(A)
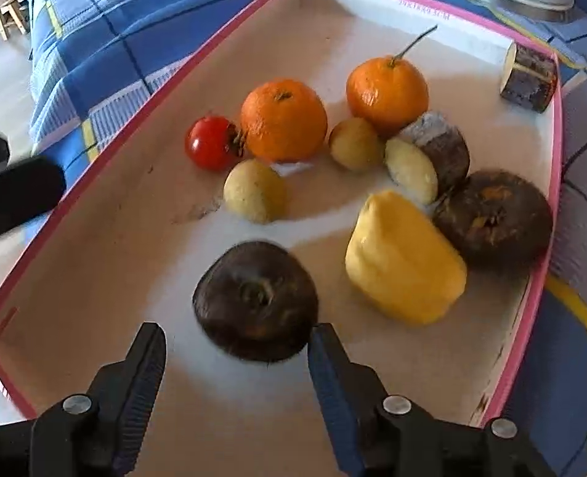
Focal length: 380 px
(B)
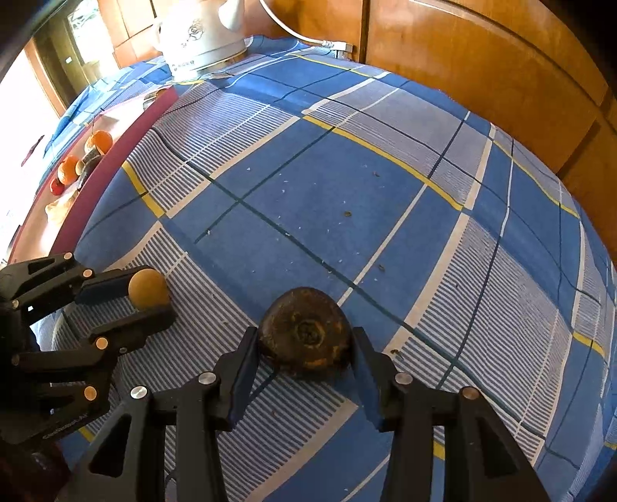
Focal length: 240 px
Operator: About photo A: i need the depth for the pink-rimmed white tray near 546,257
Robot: 11.9 cm
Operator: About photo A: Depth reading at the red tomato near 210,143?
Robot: 16.2 cm
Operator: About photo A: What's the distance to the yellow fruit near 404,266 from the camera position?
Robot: 12.1 cm
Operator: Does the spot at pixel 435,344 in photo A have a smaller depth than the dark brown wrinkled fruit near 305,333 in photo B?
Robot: No
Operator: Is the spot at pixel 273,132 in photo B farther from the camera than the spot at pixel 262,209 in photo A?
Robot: Yes
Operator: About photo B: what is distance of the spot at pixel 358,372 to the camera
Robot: 9.3 cm
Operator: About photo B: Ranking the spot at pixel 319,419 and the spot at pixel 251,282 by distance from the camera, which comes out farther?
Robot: The spot at pixel 251,282
